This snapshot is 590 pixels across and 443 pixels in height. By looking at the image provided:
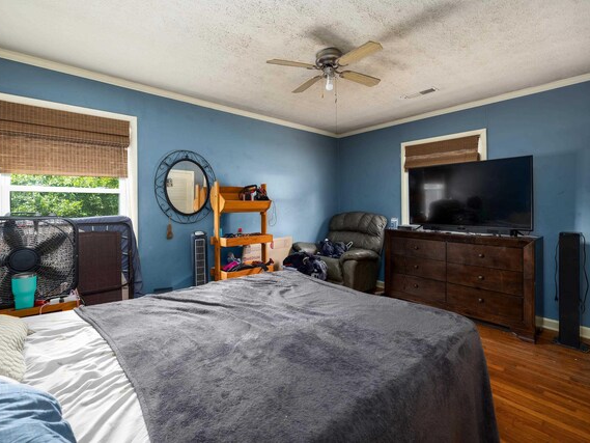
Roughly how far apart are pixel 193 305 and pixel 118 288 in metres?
1.00

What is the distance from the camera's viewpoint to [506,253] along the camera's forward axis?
113 inches

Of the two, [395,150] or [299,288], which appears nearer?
[299,288]

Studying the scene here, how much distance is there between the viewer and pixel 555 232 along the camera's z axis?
3.00 meters

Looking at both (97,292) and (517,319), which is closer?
(97,292)

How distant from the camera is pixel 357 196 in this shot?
16.0ft

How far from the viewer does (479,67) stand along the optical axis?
8.70 ft

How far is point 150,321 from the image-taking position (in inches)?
56.5

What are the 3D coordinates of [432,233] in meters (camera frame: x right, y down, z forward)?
(1.63, 0.15, 3.43)

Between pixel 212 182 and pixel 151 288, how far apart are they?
4.54ft

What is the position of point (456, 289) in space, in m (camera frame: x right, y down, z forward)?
(1.80, 0.76, 3.22)

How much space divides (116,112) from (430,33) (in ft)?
9.48

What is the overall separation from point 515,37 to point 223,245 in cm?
319

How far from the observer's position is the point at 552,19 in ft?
6.41

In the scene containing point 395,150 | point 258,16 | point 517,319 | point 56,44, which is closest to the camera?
point 258,16

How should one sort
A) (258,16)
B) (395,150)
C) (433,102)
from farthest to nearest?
(395,150), (433,102), (258,16)

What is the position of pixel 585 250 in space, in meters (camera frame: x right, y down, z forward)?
(2.84, 0.28, 2.81)

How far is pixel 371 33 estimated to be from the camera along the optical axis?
6.96 ft

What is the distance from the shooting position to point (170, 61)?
8.38ft

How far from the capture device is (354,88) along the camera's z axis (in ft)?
10.2

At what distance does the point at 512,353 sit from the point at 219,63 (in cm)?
360

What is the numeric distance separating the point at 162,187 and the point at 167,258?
79 centimetres

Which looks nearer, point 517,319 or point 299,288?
point 299,288
